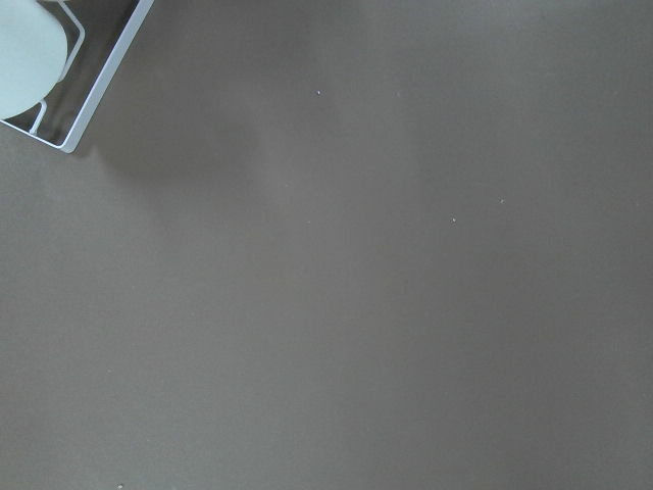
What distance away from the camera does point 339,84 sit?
1.157 feet

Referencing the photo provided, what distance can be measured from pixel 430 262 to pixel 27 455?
31.7 cm

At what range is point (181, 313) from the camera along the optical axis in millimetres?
340

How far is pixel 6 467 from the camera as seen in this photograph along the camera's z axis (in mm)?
330

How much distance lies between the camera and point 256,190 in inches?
13.63

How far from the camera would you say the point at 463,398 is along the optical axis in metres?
0.345

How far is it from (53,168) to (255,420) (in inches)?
9.12

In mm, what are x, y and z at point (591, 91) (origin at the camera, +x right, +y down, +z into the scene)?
(201, -119, 360)

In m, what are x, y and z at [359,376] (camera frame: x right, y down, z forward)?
(0.024, 0.093, 0.343)

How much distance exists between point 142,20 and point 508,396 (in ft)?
1.261

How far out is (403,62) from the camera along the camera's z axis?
35.5cm

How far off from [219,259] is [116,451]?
15.3 cm

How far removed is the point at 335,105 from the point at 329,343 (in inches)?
6.88

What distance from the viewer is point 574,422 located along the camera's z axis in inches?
13.67

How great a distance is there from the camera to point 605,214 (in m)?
0.356

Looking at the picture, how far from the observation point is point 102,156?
0.343m

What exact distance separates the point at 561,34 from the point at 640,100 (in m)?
0.079

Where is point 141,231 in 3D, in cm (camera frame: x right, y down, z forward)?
(-13.4, -1.2, 34.2)
